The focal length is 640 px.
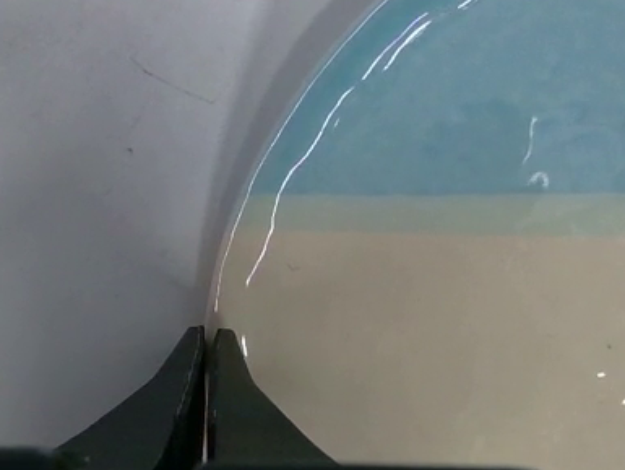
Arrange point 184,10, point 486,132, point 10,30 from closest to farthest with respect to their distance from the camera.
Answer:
point 10,30 < point 184,10 < point 486,132

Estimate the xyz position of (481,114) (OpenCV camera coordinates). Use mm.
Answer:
(40, -28, 159)

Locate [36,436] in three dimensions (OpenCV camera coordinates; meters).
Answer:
(-0.057, 0.042, 0.123)

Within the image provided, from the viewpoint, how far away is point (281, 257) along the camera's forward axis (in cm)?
14.9

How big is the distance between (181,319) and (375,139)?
0.203 feet

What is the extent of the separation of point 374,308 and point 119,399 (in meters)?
0.063

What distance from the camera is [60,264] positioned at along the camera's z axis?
0.124m

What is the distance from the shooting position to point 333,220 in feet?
0.496

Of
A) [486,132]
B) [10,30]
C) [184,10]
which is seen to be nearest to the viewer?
[10,30]

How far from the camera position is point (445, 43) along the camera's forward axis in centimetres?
15.7

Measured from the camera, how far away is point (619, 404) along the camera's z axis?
17.1 cm

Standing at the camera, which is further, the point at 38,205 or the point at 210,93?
the point at 210,93

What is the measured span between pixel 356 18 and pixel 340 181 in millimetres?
43

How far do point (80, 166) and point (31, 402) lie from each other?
4.9 cm

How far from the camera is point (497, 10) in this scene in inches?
6.30

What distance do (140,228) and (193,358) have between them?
3.3cm

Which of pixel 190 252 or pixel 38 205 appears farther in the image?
pixel 190 252

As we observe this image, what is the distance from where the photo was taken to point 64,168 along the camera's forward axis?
12.3 cm

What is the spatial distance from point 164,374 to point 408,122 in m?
0.084

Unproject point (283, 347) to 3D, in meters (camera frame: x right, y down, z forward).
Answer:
(-0.007, 0.026, 0.149)

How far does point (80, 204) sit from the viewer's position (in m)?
0.126

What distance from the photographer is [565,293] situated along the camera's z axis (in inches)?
6.51
